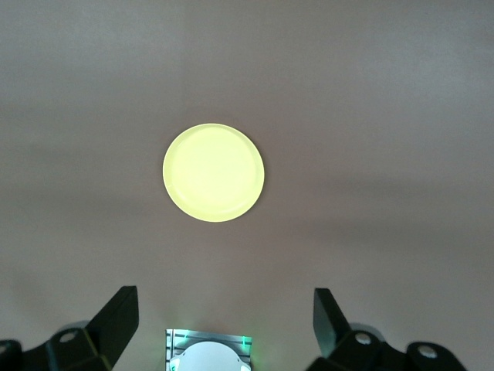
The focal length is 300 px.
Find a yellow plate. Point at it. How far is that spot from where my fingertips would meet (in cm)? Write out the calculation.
Where the fingertips would meet: at (229, 295), depth ≈ 16.4 cm
Yellow plate: at (213, 169), depth ≈ 55.7 cm
Forward = object depth − fingertip depth = 55.7 − 16.4 = 39.3 cm
Right of the fingertips ≈ -5.5 cm
Down from the fingertips ≈ -9.1 cm
Distance = √(forward² + right² + down²) = √(39.3² + (-5.5)² + (-9.1)²) = 40.7 cm
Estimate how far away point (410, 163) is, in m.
0.55
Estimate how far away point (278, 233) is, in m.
0.59
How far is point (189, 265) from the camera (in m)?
0.62
